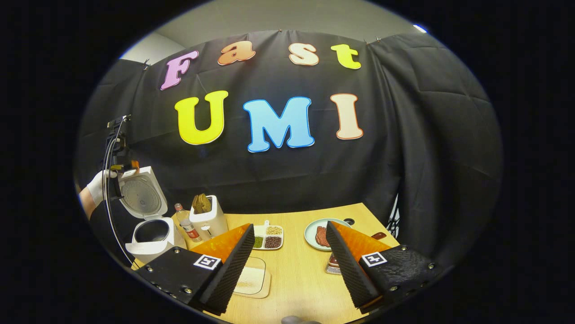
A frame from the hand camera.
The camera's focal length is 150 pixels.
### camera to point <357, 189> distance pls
Approximately 831 mm

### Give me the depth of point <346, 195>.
Approximately 837 mm

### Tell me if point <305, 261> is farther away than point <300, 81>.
No

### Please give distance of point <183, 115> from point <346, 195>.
Approximately 1104 mm

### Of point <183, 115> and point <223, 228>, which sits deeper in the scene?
Point <183, 115>

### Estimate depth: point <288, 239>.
Approximately 534 mm

